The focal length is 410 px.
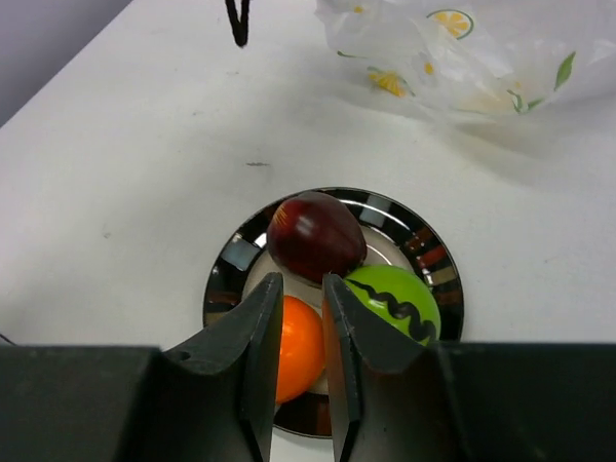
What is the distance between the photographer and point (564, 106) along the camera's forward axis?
0.43 m

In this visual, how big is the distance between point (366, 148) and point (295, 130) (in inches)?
3.42

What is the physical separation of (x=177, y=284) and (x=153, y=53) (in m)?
0.38

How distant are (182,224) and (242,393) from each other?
375mm

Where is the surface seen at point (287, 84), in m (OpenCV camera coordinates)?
(-0.026, -0.186, 0.510)

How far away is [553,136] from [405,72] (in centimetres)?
16.6

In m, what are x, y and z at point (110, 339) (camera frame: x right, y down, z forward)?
(-0.187, 0.103, 0.379)

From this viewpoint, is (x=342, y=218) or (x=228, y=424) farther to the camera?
(x=342, y=218)

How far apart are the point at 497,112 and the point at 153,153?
38.4 cm

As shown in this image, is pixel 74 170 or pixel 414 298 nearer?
pixel 414 298

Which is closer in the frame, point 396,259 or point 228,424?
point 228,424

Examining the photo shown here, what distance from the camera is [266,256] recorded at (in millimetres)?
383

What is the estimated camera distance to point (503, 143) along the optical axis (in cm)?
42.0

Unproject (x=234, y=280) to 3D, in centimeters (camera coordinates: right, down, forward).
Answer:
(-6.7, 4.5, 37.0)

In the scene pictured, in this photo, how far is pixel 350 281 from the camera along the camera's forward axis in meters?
0.29

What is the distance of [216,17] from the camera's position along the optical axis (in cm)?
60.7

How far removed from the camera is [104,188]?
47.2cm

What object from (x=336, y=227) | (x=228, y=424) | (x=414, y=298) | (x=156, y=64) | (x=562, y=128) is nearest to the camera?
(x=228, y=424)

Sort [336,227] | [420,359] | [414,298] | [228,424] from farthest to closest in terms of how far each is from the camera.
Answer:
1. [336,227]
2. [414,298]
3. [228,424]
4. [420,359]

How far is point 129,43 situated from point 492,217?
22.57 inches

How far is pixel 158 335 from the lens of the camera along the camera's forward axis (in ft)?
1.22

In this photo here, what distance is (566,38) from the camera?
0.32 metres

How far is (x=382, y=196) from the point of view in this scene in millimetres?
381
